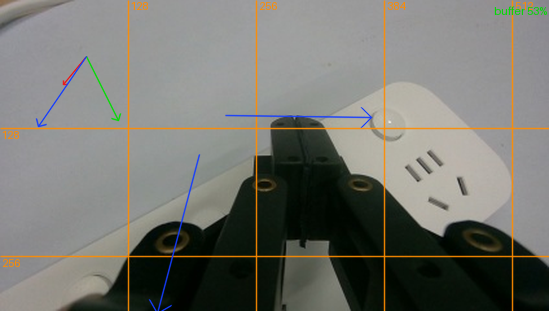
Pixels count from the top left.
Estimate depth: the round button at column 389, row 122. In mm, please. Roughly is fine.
124 millimetres.
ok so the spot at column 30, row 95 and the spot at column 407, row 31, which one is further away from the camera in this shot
The spot at column 407, row 31.
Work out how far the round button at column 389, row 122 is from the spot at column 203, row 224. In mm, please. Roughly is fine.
89 millimetres.
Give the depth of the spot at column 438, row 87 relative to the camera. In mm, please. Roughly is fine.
177 millimetres.
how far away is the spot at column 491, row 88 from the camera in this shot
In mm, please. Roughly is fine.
178 millimetres.
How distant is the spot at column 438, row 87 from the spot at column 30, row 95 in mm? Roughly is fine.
248 millimetres.
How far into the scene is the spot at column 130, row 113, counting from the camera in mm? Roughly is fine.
161 millimetres.
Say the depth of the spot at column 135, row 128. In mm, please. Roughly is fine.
156 millimetres.
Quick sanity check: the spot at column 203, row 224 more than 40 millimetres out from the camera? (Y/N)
Y.
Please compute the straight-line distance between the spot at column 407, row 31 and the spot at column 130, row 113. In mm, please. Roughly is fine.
193 millimetres.
